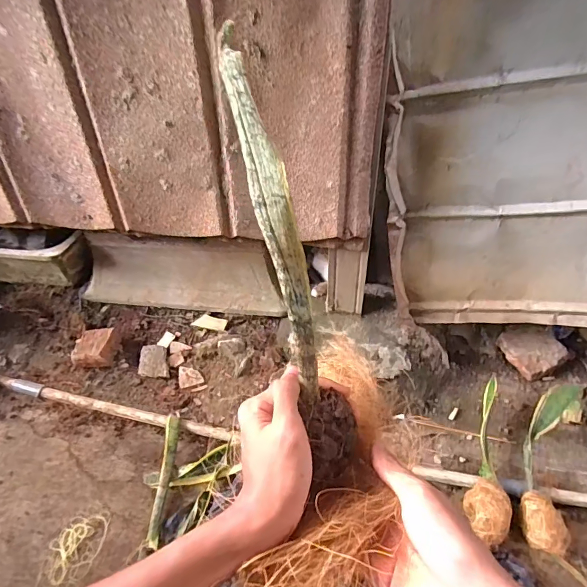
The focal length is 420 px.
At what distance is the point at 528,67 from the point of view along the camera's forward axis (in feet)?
2.044

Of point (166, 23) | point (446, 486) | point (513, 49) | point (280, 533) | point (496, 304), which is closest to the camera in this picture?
point (280, 533)

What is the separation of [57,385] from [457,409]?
864mm

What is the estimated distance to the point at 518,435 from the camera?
0.826m

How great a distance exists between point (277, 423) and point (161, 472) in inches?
22.36

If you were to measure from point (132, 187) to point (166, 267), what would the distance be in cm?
32.2

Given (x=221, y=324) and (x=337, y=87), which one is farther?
(x=221, y=324)

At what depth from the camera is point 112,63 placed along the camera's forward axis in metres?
0.584

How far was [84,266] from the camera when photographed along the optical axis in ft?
3.491

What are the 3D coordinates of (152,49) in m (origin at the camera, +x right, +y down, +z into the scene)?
(-0.196, -0.338, 0.576)

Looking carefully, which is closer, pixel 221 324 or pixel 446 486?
pixel 446 486

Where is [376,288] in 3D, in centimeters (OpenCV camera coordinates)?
(19.0, -1.1, 94.8)

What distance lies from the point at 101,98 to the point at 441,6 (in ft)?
1.673

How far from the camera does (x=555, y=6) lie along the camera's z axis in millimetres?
579

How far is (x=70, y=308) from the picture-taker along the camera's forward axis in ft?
3.490

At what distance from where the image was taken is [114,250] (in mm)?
1019

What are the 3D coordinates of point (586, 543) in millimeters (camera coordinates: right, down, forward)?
(484, 413, 686)

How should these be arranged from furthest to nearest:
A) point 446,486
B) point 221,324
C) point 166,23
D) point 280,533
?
point 221,324, point 446,486, point 166,23, point 280,533

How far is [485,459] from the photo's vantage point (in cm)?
74.7

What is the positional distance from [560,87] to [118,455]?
988 mm

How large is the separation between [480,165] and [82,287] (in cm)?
96.1

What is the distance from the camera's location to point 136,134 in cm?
64.2

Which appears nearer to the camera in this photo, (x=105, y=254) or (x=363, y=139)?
(x=363, y=139)
